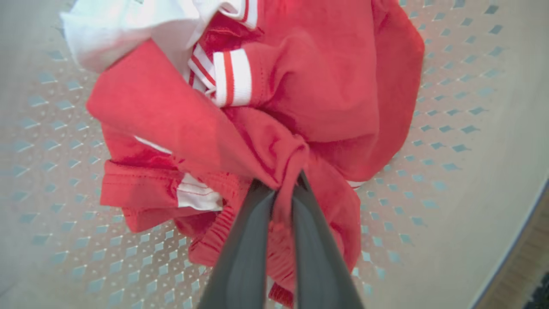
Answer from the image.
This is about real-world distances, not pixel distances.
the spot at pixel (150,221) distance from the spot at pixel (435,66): 23.8 cm
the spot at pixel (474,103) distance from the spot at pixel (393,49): 7.4 cm
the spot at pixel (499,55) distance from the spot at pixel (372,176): 11.1 cm
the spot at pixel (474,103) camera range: 13.2 cm
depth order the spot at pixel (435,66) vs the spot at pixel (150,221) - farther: the spot at pixel (435,66)
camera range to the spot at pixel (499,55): 12.1 cm
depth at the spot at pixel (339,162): 15.4 cm
